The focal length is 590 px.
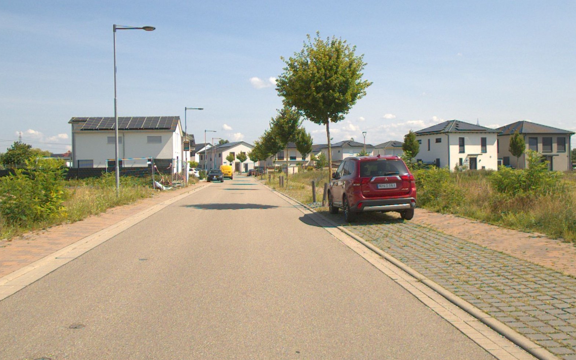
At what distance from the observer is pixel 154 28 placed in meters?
22.3

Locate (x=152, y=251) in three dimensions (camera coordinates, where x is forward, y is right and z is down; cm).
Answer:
(1044, -239, 121)

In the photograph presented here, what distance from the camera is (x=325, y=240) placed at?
12.2 metres

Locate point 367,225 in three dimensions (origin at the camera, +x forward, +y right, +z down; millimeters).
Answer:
(14675, 1963, 1055)

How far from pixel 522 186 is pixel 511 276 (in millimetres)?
8725

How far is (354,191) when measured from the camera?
1506 centimetres

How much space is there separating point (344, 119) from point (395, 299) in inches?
608

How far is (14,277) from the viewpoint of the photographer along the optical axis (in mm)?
7890

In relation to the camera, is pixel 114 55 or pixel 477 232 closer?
pixel 477 232

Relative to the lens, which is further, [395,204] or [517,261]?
[395,204]

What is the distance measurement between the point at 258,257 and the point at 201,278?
1.93m

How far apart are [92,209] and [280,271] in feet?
35.3

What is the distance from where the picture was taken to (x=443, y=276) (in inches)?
318

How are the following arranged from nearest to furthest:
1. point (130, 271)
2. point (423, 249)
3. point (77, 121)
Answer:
point (130, 271) < point (423, 249) < point (77, 121)

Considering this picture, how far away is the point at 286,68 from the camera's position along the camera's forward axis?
21800 millimetres

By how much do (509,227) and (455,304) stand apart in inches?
274

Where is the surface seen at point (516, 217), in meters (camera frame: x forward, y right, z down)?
(13.31, 5.10, 0.79)

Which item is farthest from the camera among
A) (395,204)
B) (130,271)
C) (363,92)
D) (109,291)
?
(363,92)

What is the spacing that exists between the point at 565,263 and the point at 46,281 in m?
7.28

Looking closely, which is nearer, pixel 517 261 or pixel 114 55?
pixel 517 261

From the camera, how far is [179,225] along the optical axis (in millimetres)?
15120

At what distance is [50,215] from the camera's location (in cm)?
1470

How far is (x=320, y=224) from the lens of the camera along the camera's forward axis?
1550 cm
